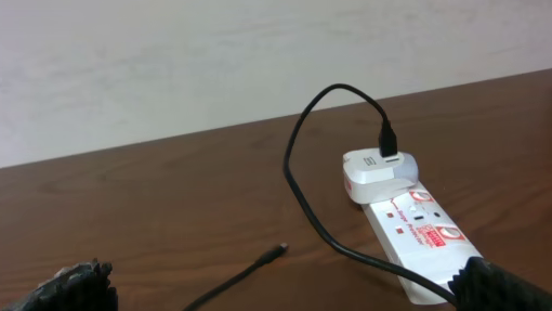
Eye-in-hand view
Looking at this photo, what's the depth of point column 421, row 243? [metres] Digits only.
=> 0.282
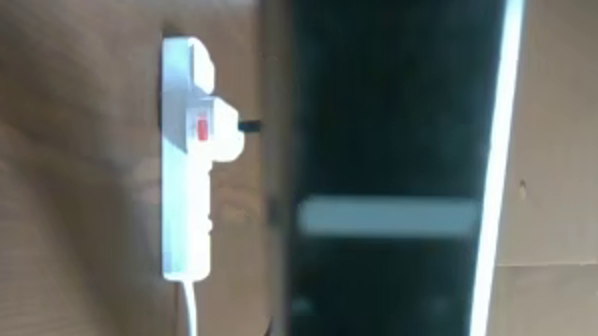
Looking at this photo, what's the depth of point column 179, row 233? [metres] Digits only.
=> 0.546
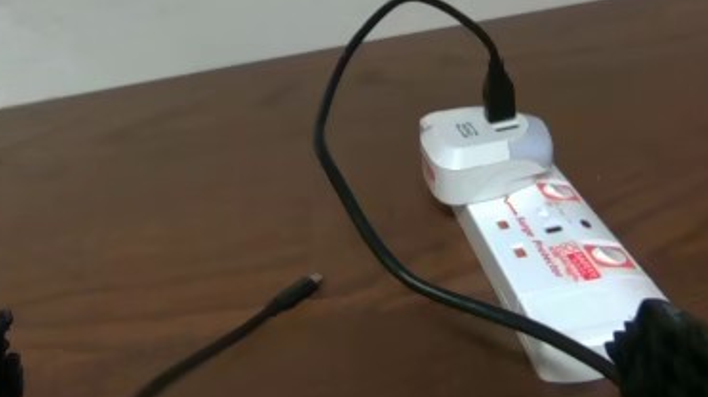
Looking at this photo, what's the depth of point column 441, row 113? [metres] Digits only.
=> 0.369
